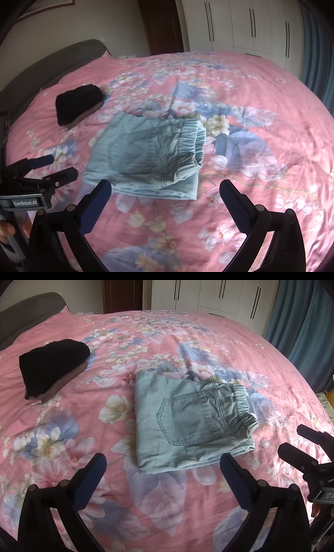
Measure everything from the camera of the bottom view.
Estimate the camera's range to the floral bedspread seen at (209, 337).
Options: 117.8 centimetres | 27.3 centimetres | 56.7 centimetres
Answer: 56.7 centimetres
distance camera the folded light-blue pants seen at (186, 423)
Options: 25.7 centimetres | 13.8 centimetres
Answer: 25.7 centimetres
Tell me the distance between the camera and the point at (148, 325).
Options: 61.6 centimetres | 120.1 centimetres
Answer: 61.6 centimetres
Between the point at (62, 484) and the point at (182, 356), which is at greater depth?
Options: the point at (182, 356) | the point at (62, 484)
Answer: the point at (182, 356)
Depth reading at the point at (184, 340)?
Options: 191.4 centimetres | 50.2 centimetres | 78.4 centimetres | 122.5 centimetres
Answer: 50.2 centimetres
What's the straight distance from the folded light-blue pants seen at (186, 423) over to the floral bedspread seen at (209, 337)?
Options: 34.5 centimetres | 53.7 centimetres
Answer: 53.7 centimetres
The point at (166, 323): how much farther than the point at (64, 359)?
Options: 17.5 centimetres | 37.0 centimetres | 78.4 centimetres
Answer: 37.0 centimetres
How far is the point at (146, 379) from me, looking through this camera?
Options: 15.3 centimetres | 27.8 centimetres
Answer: 27.8 centimetres
